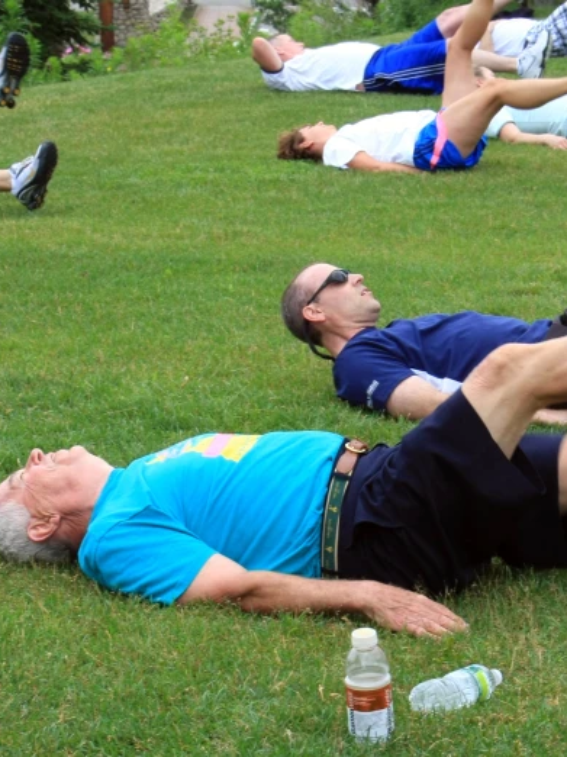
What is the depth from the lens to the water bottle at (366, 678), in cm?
326.0
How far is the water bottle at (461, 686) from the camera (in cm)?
350.4
